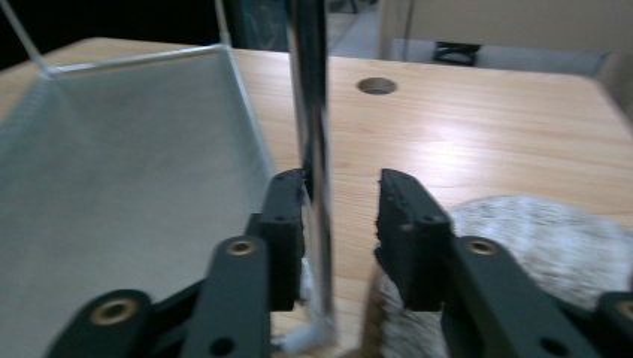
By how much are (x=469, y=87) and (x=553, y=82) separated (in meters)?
0.10

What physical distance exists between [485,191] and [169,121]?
0.32 meters

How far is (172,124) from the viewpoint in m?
0.35

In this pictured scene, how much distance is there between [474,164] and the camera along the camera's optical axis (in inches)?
11.00

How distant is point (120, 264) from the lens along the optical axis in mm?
216

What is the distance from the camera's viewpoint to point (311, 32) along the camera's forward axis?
69mm

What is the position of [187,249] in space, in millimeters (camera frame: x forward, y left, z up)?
(224, 89, -49)

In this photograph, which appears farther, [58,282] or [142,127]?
[142,127]

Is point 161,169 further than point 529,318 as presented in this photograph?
Yes

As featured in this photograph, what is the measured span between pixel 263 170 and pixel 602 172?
0.924 feet

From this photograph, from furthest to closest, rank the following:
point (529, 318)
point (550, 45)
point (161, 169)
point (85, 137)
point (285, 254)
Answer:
point (550, 45) > point (85, 137) > point (161, 169) > point (285, 254) > point (529, 318)

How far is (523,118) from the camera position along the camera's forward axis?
332mm

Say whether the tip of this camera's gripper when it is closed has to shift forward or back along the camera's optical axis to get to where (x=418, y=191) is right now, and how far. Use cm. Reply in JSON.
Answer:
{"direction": "back", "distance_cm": 2.3}

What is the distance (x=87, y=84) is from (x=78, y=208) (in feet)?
0.89

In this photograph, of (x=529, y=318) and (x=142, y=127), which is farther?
(x=142, y=127)

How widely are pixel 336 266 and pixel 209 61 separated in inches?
15.95

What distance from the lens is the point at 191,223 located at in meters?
0.24

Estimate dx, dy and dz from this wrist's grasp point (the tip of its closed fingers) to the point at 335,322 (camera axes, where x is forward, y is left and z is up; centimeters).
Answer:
(6.1, -0.2, -7.1)

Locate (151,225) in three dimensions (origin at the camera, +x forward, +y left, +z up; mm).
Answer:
(242, 123, -36)

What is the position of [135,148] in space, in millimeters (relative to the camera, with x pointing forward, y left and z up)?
(321, 179, 30)

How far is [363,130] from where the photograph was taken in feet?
1.08

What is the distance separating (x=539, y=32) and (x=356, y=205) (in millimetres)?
1499

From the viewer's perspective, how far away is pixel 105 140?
33.4 cm

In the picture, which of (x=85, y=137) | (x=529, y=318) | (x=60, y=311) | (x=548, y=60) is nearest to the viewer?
(x=529, y=318)

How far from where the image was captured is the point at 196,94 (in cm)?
40.7

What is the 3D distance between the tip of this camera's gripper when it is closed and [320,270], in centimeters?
3.1

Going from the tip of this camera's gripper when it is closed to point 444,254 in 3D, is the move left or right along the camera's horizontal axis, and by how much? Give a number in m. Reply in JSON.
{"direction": "right", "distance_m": 0.021}
